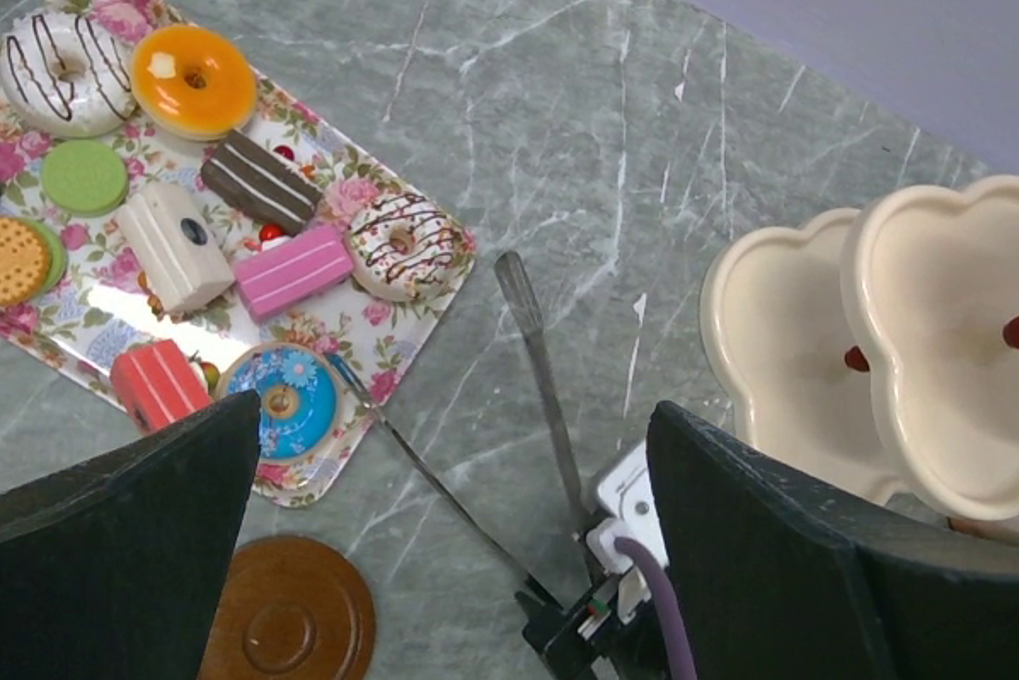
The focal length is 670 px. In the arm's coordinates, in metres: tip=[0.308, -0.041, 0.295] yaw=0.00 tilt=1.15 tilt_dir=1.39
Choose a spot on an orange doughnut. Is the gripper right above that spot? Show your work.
Orange doughnut: pixel (195, 84)
Where the gripper would land: (305, 455)
Error right in the picture ≈ -0.080 m
Error up in the picture ≈ 0.213 m
Picture right, in the arm's axes = (cos(yaw), sin(yaw)) = (cos(0.00), sin(0.00)) = (1.000, 0.000)
Picture up, in the arm's axes = (-sin(yaw), cos(yaw)) = (0.000, 1.000)
Move = error right · picture right + error up · picture up = -0.080 · (1.000, 0.000) + 0.213 · (0.000, 1.000) = (-0.080, 0.213) m
New position = tip + move = (0.308, -0.041) + (-0.080, 0.213) = (0.228, 0.172) m
Length of the move = √((-0.080)² + 0.213²) = 0.228 m
Lined up (within 0.02 m)? 0.228 ≥ 0.02, so no
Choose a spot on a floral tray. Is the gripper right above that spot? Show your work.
Floral tray: pixel (92, 317)
Where the gripper would land: (305, 455)
Error right in the picture ≈ -0.120 m
Error up in the picture ≈ 0.074 m
Picture right, in the arm's axes = (cos(yaw), sin(yaw)) = (cos(0.00), sin(0.00)) = (1.000, 0.000)
Picture up, in the arm's axes = (-sin(yaw), cos(yaw)) = (0.000, 1.000)
Move = error right · picture right + error up · picture up = -0.120 · (1.000, 0.000) + 0.074 · (0.000, 1.000) = (-0.120, 0.074) m
New position = tip + move = (0.308, -0.041) + (-0.120, 0.074) = (0.188, 0.033) m
Length of the move = √((-0.120)² + 0.074²) = 0.141 m
Lined up (within 0.02 m)? 0.141 ≥ 0.02, so no
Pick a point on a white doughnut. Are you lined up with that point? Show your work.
White doughnut: pixel (62, 63)
Where the gripper would land: (305, 455)
Error right in the picture ≈ -0.148 m
Error up in the picture ≈ 0.208 m
Picture right, in the arm's axes = (cos(yaw), sin(yaw)) = (cos(0.00), sin(0.00)) = (1.000, 0.000)
Picture up, in the arm's axes = (-sin(yaw), cos(yaw)) = (0.000, 1.000)
Move = error right · picture right + error up · picture up = -0.148 · (1.000, 0.000) + 0.208 · (0.000, 1.000) = (-0.148, 0.208) m
New position = tip + move = (0.308, -0.041) + (-0.148, 0.208) = (0.160, 0.167) m
Length of the move = √((-0.148)² + 0.208²) = 0.255 m
Lined up (within 0.02 m)? 0.255 ≥ 0.02, so no
